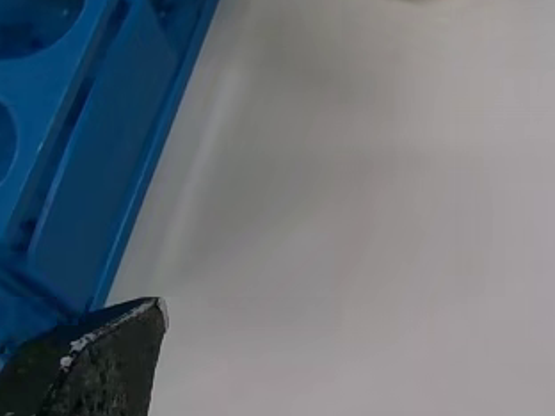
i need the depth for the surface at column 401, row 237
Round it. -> 16 cm.
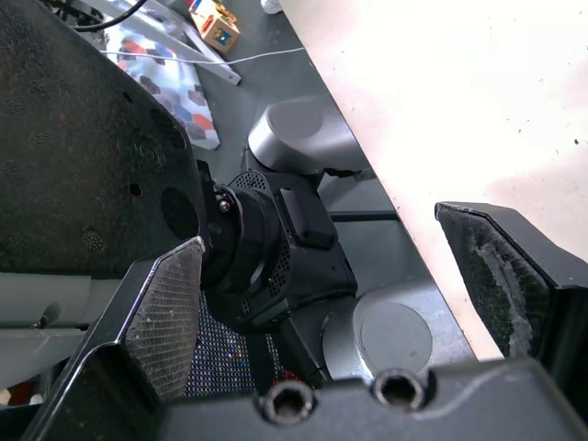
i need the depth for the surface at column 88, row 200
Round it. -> 12 cm.
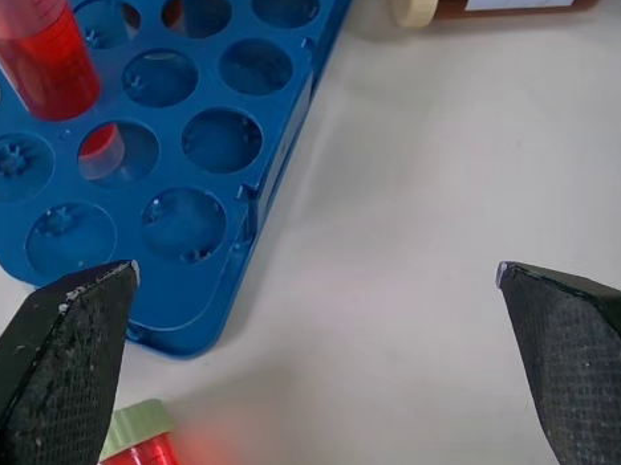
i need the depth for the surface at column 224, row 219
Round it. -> 17 cm.
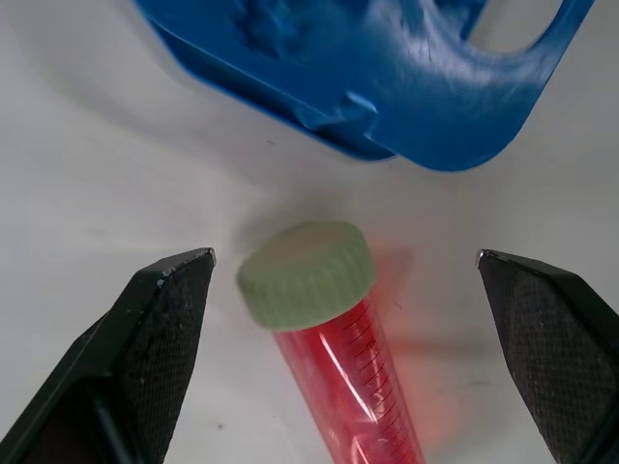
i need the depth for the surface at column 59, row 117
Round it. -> 9 cm.
